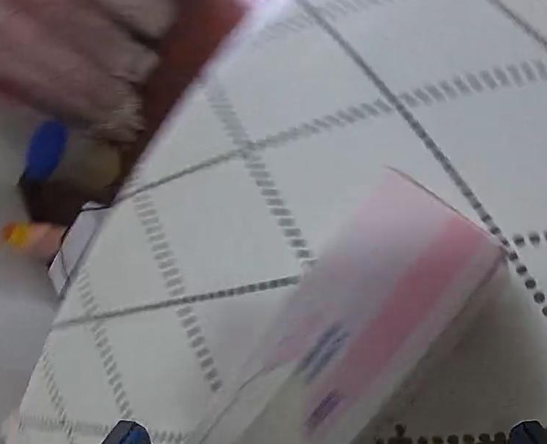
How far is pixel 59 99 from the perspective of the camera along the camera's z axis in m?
0.850

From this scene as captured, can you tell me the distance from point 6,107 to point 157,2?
0.438m

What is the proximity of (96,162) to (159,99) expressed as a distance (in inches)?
7.70

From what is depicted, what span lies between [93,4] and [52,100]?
0.834ft

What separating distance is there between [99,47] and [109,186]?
0.324 meters

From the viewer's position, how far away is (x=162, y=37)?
3.336 ft

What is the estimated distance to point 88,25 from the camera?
90.1 centimetres

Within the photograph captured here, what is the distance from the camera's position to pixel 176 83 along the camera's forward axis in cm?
92.7

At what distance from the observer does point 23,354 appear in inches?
26.23

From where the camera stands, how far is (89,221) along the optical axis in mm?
772

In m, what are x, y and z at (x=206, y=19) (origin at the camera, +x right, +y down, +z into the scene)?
(-0.160, -0.463, 0.943)

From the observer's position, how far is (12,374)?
0.611 metres

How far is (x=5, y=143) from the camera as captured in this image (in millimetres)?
1071

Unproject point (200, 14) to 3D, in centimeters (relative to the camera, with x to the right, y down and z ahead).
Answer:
(-17.9, -48.4, 96.1)

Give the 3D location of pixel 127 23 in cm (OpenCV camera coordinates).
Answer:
(-36.0, -48.9, 98.2)

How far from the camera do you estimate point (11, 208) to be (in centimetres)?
102.1
